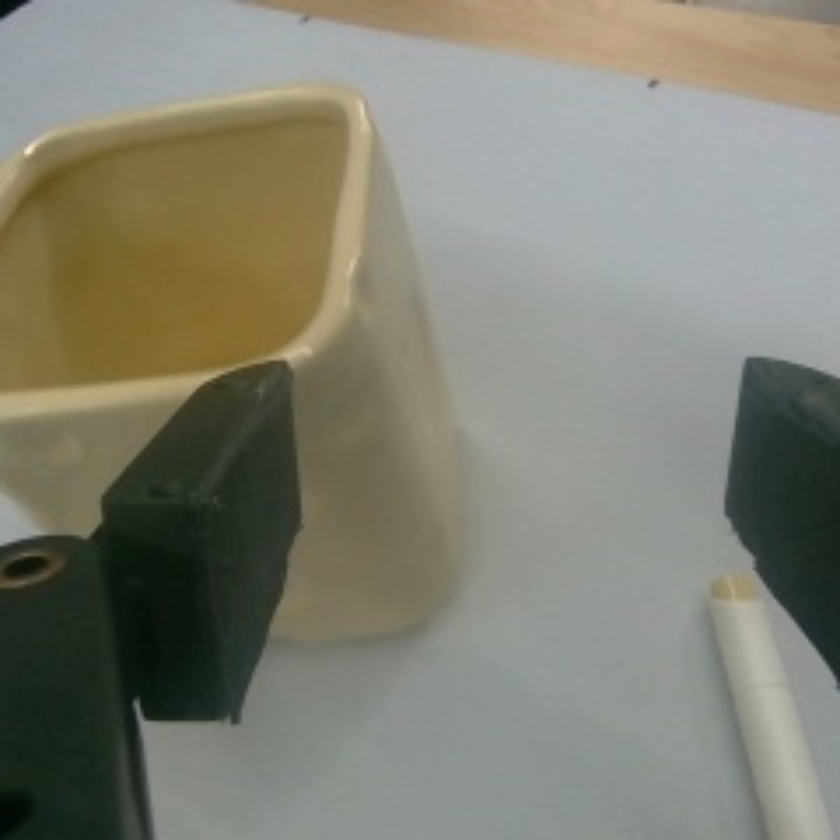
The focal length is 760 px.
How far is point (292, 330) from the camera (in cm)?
20.2
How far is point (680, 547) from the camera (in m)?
0.203
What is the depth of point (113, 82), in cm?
39.9
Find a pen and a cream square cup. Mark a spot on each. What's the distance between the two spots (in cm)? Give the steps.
Pen: at (768, 698), depth: about 17.4 cm
Cream square cup: at (180, 330), depth: about 19.7 cm
Gap in the image plane: about 16.8 cm
Depth gap = 19.7 - 17.4 = 2.3 cm
Total distance = sqrt(gap in the image plane^2 + depth gap^2) = sqrt(16.8^2 + 2.3^2) = 17.0 cm
